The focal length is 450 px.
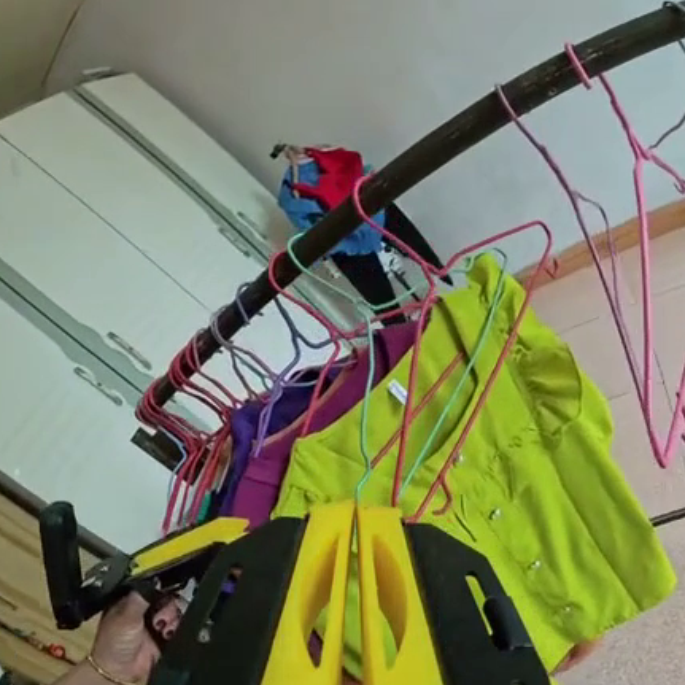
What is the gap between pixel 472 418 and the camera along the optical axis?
87.1 centimetres

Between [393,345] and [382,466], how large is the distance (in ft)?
0.865

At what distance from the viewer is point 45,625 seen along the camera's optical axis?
5.130 feet

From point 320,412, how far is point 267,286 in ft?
0.828

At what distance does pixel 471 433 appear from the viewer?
37.52 inches

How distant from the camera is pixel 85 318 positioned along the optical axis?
7.381ft

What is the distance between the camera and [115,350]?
2.281 meters

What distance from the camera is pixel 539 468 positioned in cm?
99.2

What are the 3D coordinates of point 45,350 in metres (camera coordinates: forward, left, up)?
(2.026, 1.472, 0.072)

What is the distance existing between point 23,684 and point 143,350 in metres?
1.840

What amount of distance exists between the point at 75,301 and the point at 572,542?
8.251 feet

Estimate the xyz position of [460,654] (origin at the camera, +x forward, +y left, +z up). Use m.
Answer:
(0.062, -0.021, -0.052)

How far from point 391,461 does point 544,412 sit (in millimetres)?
438

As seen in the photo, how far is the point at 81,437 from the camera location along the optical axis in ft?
6.499

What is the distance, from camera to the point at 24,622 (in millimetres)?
1509

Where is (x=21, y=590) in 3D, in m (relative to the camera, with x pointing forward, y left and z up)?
(1.574, 1.566, -1.012)

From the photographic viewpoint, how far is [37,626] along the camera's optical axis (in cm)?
153.5
